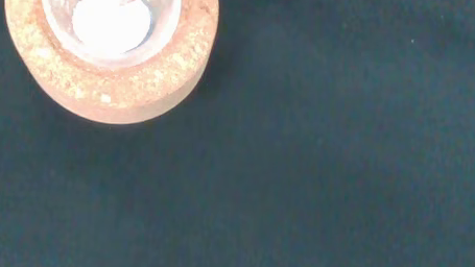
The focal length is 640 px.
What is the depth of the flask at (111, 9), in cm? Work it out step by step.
Real size: about 4.8 cm
Edge pixels: (44, 9), (180, 9)
Size in the image = 180 - 44 = 136 px
Depth = focal length * real size / size in the image = 640 * 4.8 / 136 = 22.6 cm
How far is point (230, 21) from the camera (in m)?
0.270
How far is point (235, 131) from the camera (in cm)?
26.5
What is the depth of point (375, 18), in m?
0.277
